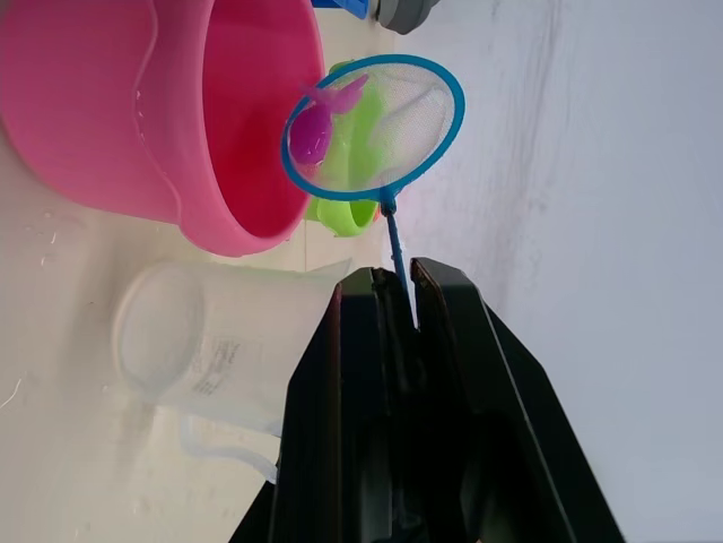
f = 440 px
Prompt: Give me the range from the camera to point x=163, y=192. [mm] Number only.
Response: 138

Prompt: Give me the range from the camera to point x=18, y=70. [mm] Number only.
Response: 132

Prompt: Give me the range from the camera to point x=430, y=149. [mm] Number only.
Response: 166

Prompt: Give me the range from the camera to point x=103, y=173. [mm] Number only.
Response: 143

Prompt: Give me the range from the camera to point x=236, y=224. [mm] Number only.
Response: 154

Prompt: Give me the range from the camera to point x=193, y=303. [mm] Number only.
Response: 214

